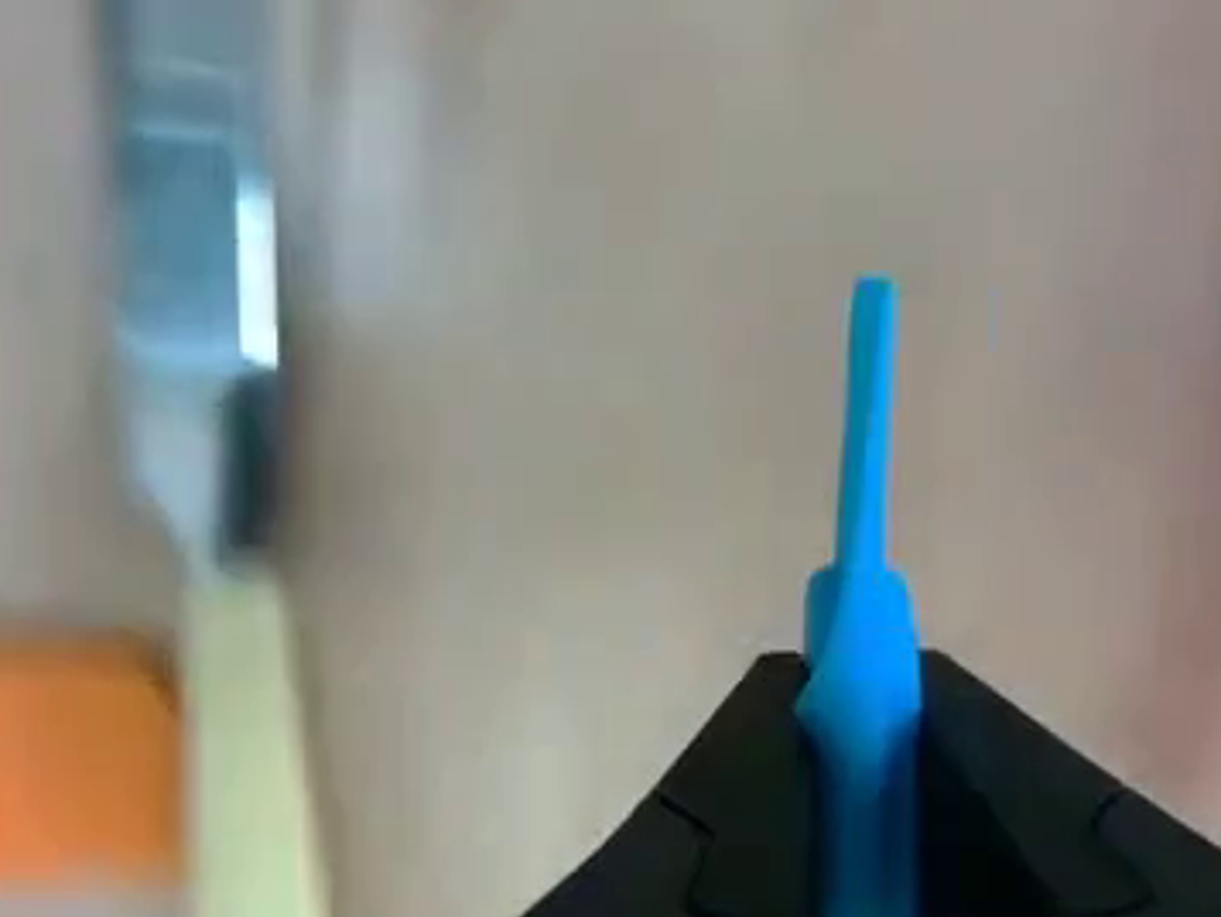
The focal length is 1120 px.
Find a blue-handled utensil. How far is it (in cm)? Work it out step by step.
Pixel: (863, 648)
Edges: (798, 709), (921, 709)
Apparent size = 921 - 798 = 123 px
True size ≈ 1.1 cm
Distance from the camera = focal length · true size / apparent size = 1120 · 1.1 / 123 = 10.0 cm
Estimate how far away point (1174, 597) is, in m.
0.158
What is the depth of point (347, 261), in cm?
12.7
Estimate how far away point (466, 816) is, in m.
0.148
